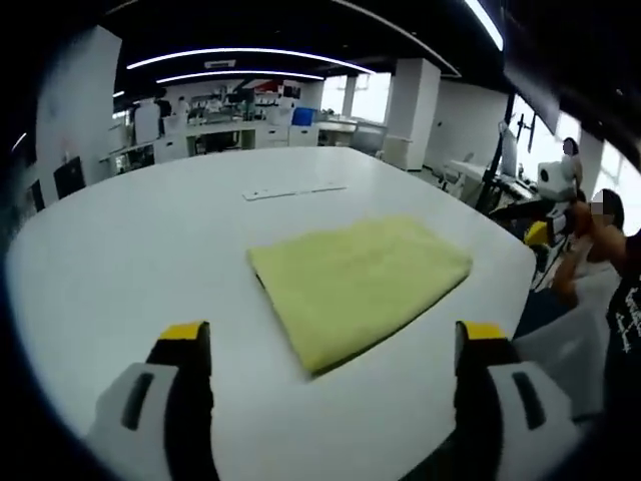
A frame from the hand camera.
Distance of the spot at x=177, y=245 from the lens, in millimeters? Roughly is fine.

314 mm.

Distance of the spot at x=321, y=203 from the lens, in millimeters? Roughly is fine.

516 mm.

Distance of the spot at x=392, y=139 from the lens, in millimeters? Roughly is fine.

3521 mm.

